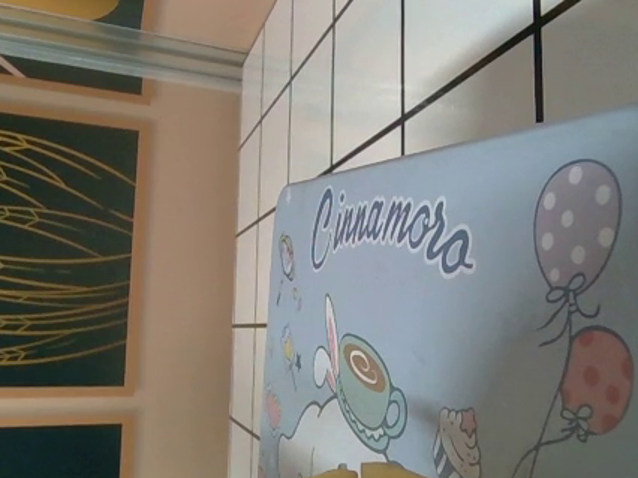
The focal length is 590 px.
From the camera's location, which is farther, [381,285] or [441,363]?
[381,285]

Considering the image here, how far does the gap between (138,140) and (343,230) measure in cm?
63.7

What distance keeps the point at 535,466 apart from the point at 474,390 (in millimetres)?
17

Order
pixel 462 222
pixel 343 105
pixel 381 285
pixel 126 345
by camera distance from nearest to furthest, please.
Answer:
1. pixel 462 222
2. pixel 381 285
3. pixel 343 105
4. pixel 126 345

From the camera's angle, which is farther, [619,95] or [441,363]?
[619,95]

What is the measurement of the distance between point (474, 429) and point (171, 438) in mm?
665

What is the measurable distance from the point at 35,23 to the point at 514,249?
73.2cm

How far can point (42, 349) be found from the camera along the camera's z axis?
0.668 metres

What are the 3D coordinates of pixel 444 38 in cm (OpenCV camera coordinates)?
(5.5, -8.7, 26.2)

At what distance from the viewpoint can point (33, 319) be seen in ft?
2.200

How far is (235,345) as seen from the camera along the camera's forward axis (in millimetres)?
638

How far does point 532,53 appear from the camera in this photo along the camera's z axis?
20.4 centimetres

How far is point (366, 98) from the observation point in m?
0.341

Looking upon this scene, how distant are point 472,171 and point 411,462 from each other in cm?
5.6

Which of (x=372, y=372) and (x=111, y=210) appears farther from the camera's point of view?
(x=111, y=210)

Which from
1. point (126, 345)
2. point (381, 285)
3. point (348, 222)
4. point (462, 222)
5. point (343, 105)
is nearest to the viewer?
point (462, 222)

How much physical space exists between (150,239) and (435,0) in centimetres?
52.8

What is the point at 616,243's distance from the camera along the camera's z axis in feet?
0.229

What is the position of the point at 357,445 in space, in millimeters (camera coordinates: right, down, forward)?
(9, 47, 132)

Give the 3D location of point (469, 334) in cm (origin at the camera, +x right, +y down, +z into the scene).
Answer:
(2.5, 1.6, 9.6)

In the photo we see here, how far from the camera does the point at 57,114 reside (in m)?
0.709

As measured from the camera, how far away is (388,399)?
0.392 ft

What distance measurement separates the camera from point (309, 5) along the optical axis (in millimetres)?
460
